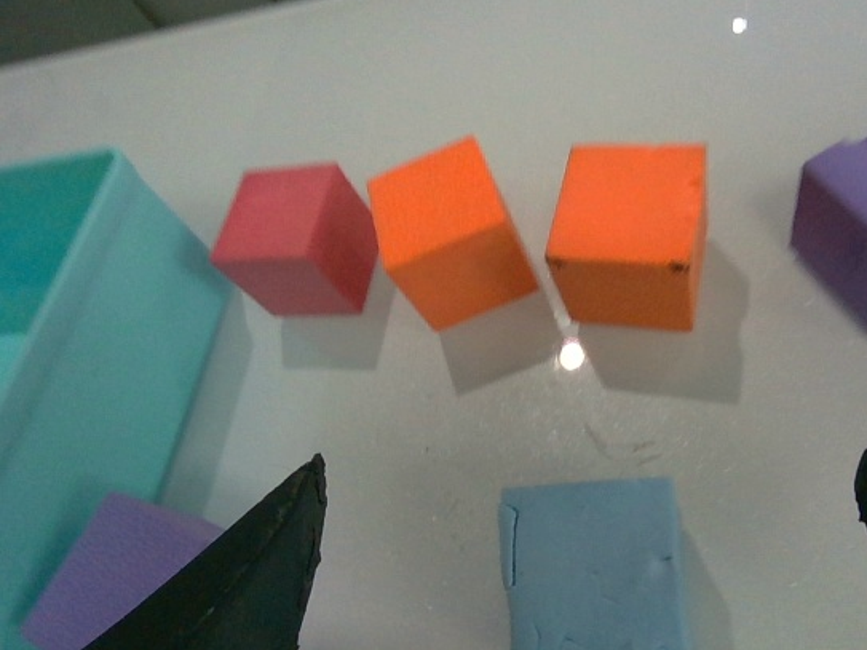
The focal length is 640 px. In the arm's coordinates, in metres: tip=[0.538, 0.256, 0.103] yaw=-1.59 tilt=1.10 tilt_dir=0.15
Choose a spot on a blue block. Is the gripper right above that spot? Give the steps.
Blue block: at (591, 550)
Where the gripper would land: (647, 588)
Error right in the image ≈ -0.016 m
Error up in the image ≈ 0.012 m
Image right, in the arm's axes = (cos(yaw), sin(yaw)) = (cos(-1.59), sin(-1.59)) = (-0.019, -1.000)
Image up, in the arm's axes = (-sin(yaw), cos(yaw)) = (1.000, -0.019)
Move = error right · image right + error up · image up = -0.016 · (-0.019, -1.000) + 0.012 · (1.000, -0.019) = (0.012, 0.016) m
New position = tip + move = (0.538, 0.256) + (0.012, 0.016) = (0.550, 0.272) m
Length of the move = √(0.012² + 0.016²) = 0.02000 m
Lined up (within 0.02 m)? 0.02000 ≥ 0.02, so no
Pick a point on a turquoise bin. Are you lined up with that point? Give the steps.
Turquoise bin: at (112, 291)
Where the gripper would land: (647, 588)
Error right in the image ≈ -0.244 m
Error up in the image ≈ 0.139 m
Image right, in the arm's axes = (cos(yaw), sin(yaw)) = (cos(-1.59), sin(-1.59)) = (-0.019, -1.000)
Image up, in the arm's axes = (-sin(yaw), cos(yaw)) = (1.000, -0.019)
Move = error right · image right + error up · image up = -0.244 · (-0.019, -1.000) + 0.139 · (1.000, -0.019) = (0.144, 0.241) m
New position = tip + move = (0.538, 0.256) + (0.144, 0.241) = (0.682, 0.497) m
Length of the move = √(0.144² + 0.241²) = 0.281 m
Lined up (within 0.02 m)? 0.281 ≥ 0.02, so no
